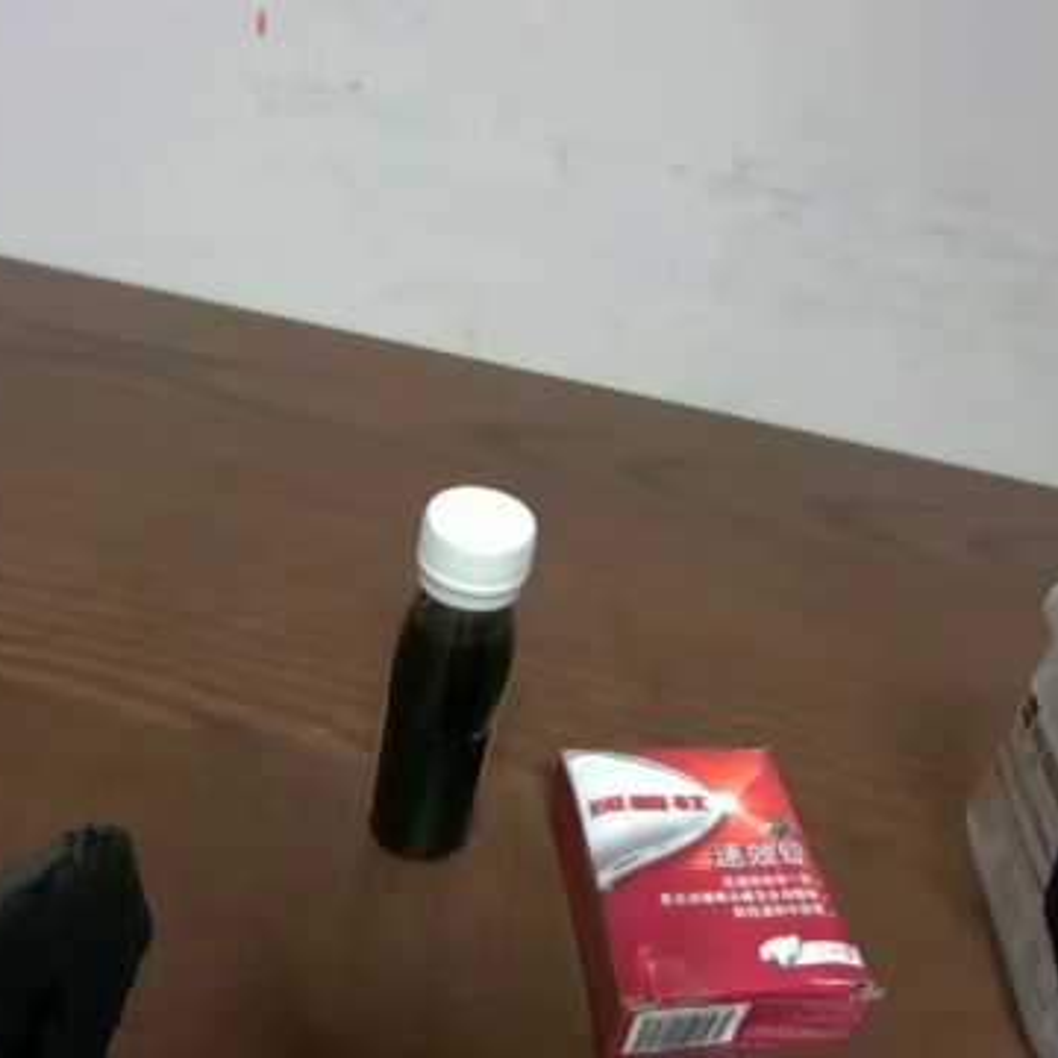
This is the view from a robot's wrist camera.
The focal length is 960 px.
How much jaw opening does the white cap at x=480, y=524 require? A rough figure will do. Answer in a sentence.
The real-world width of the white cap at x=480, y=524 is close to 0.03 m.
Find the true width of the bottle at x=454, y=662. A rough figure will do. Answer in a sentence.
Edge to edge, the bottle at x=454, y=662 spans 0.03 m.
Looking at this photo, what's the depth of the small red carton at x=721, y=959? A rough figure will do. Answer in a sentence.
From the viewpoint of this photo, the small red carton at x=721, y=959 is 0.24 m away.
